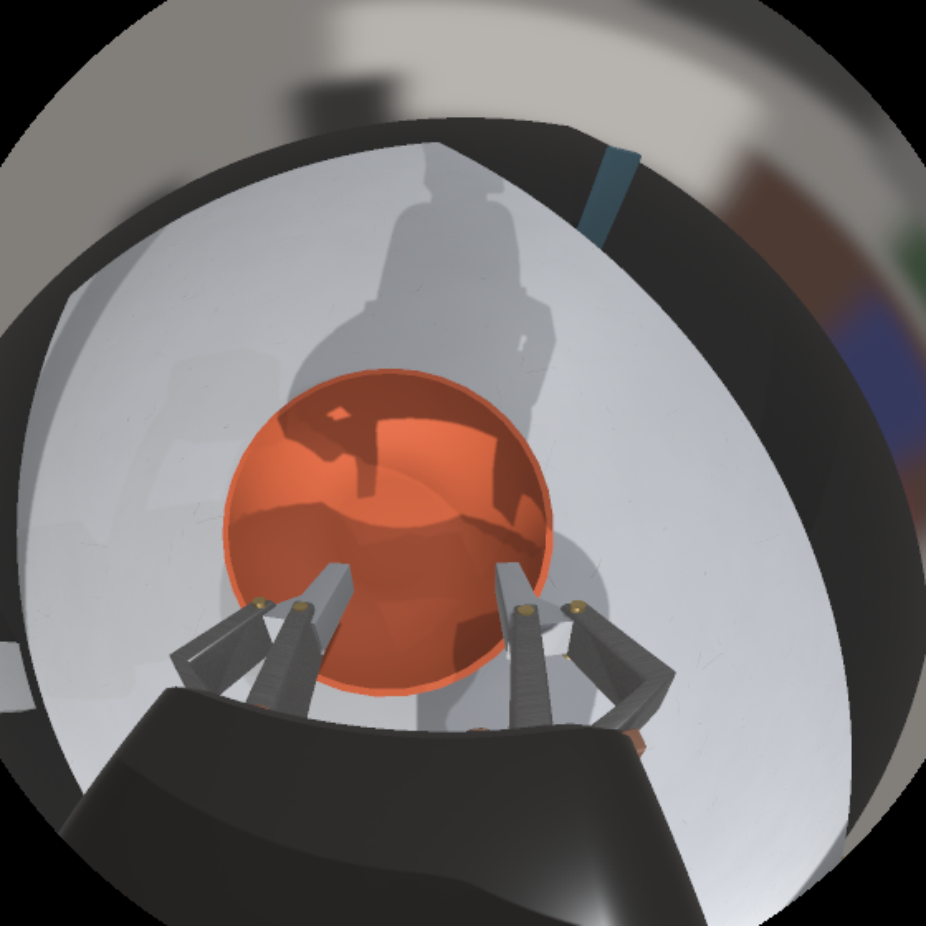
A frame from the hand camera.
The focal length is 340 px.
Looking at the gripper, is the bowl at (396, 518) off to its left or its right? Left, I think.
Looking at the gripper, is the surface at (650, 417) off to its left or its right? Right, I think.
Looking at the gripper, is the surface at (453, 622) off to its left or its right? Right, I think.
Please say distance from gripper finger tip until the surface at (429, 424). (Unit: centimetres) Something like 7.5 cm.
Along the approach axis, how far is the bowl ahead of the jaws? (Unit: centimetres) Roughly 4.0 cm.
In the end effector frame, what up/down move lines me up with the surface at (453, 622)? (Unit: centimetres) About 2.6 cm down.
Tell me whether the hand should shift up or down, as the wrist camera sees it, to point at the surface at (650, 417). Head up to aim at the surface at (650, 417).
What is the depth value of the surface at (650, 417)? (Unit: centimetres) About 20.0 cm.
